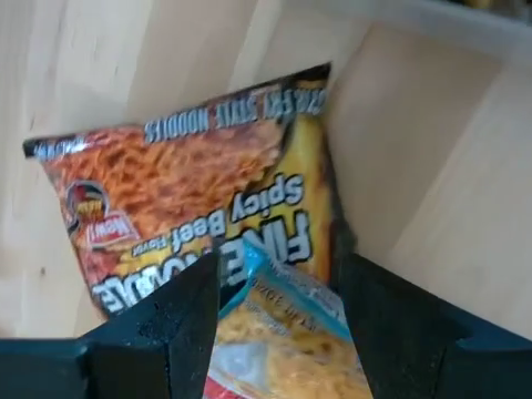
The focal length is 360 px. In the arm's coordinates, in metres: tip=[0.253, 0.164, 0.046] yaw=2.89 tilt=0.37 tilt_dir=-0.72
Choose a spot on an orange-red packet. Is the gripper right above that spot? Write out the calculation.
Orange-red packet: pixel (187, 190)
Going straight down, the gripper lands at: (296, 242)
Offset right in the image: about -0.044 m
Offset up in the image: about 0.018 m
Image right, in the arm's axes = (cos(yaw), sin(yaw)) = (cos(2.89), sin(2.89)) = (-0.969, 0.249)
Image up, in the arm's axes = (-sin(yaw), cos(yaw)) = (-0.249, -0.969)
Move = offset right * image right + offset up * image up = -0.044 * (-0.969, 0.249) + 0.018 * (-0.249, -0.969) = (0.038, -0.028) m
Target = tip + move = (0.253, 0.164) + (0.038, -0.028) = (0.291, 0.136) m
Length of the move = sqrt(0.038^2 + (-0.028)^2) = 0.047 m
Lined up (within 0.02 m)? 0.047 >= 0.02, so no
